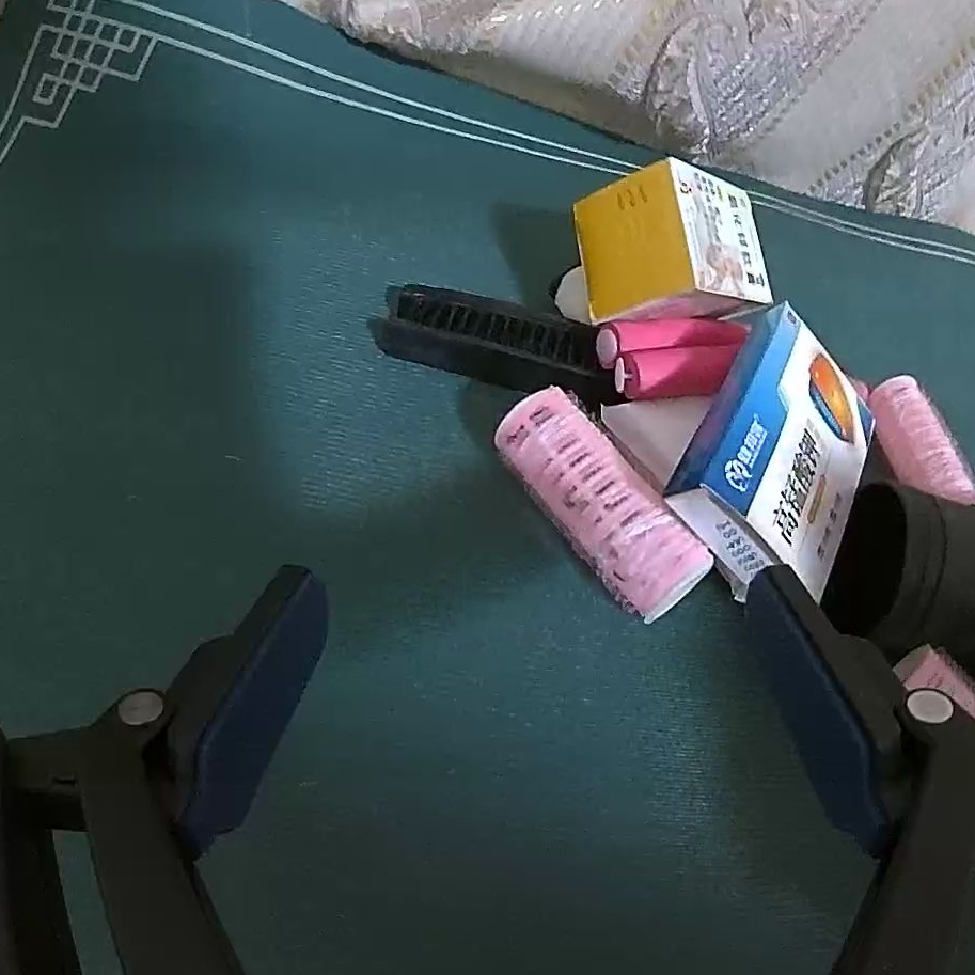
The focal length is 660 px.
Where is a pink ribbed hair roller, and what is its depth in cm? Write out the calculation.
Pixel: (580, 482)
Endpoints: (512, 408), (682, 596)
Size in pixels = √((682 - 512)² + (596 - 408)²) = 253 px
Physical size ≈ 7.0 cm
Depth = focal length · physical size / size in pixels = 660 · 7.0 / 253 = 18.3 cm
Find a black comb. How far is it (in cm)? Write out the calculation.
Pixel: (480, 336)
Endpoints: (385, 316), (603, 367)
Size in pixels = √((603 - 385)² + (367 - 316)²) = 224 px
Physical size ≈ 7.5 cm
Depth = focal length · physical size / size in pixels = 660 · 7.5 / 224 = 22.1 cm
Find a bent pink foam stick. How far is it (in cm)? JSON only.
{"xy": [622, 336], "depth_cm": 20.9}
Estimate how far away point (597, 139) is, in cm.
37.6
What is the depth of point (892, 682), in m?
0.076
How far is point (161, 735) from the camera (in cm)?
6.5
